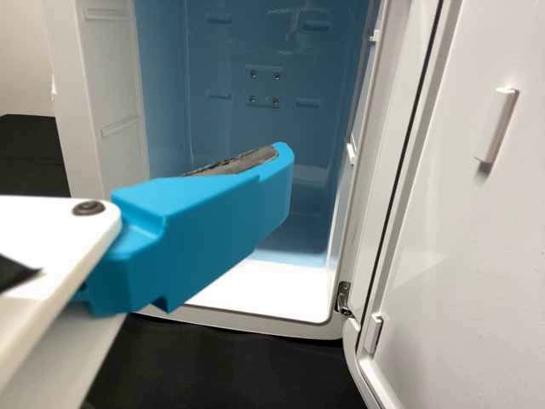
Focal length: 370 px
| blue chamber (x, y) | column 255, row 85 |
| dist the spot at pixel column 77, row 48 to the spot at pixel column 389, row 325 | 11.9 inches |
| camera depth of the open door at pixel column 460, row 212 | 7.8 inches |
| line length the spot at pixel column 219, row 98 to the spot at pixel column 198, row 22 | 3.5 inches |
